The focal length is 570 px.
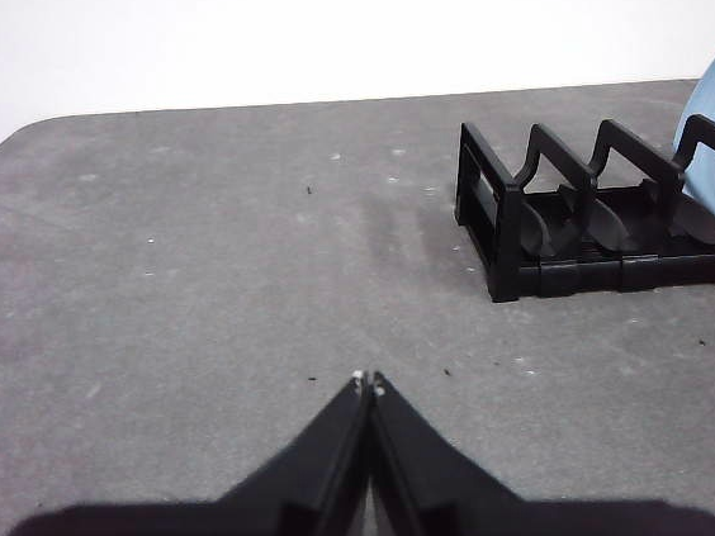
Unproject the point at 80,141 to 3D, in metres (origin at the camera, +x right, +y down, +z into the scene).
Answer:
(-0.310, -0.142, 0.656)

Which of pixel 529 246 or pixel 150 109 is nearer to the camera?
pixel 529 246

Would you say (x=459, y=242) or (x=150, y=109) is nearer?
(x=459, y=242)

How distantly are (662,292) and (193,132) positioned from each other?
1.709 feet

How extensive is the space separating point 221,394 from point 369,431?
20.9 centimetres

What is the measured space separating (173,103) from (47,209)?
0.988 feet

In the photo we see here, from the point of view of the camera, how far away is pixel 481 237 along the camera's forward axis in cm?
41.1

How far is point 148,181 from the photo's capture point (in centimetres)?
55.0

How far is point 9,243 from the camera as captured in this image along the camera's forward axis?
17.83 inches

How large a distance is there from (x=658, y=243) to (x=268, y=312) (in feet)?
0.851

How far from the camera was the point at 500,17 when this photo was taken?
2.422 feet

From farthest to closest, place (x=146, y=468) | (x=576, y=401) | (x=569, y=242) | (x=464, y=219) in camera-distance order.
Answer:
(x=464, y=219), (x=569, y=242), (x=576, y=401), (x=146, y=468)

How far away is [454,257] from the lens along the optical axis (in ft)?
1.362

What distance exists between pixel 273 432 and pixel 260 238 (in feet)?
0.660

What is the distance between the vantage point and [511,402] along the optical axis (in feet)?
0.953

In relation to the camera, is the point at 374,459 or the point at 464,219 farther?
the point at 464,219

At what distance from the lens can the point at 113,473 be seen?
0.859ft

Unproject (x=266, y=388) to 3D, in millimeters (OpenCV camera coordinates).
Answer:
(-48, 64, 305)

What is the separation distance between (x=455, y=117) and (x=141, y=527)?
2.232 feet

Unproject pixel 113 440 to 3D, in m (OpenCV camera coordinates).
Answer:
(-0.117, 0.083, 0.279)

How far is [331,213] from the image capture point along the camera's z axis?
1.583 ft

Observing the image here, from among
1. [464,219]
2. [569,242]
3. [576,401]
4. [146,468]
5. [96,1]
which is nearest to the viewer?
[146,468]

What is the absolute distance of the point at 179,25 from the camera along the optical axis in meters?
0.711
